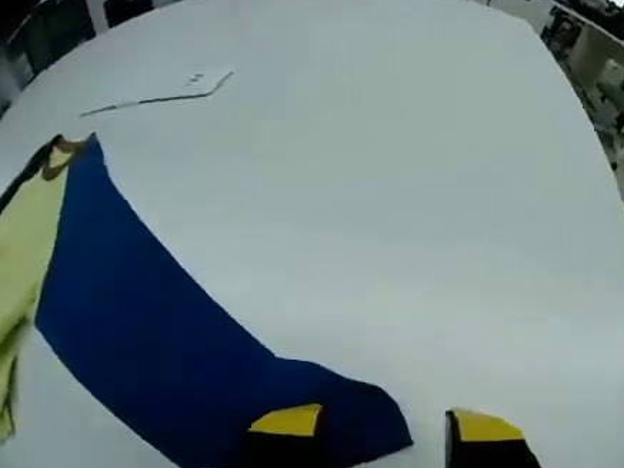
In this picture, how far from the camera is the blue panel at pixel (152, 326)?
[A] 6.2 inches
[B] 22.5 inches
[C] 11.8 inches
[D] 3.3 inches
[A] 6.2 inches
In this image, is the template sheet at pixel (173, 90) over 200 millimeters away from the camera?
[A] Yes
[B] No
[A] Yes
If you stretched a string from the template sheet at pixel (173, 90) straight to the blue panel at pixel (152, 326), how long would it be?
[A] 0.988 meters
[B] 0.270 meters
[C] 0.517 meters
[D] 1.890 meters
[B] 0.270 meters
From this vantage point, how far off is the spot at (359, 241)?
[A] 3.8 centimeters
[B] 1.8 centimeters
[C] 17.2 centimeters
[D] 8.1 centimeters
[C] 17.2 centimeters
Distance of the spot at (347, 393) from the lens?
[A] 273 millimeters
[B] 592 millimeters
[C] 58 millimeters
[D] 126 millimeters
[D] 126 millimeters
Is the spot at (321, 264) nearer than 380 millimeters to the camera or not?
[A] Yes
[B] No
[A] Yes
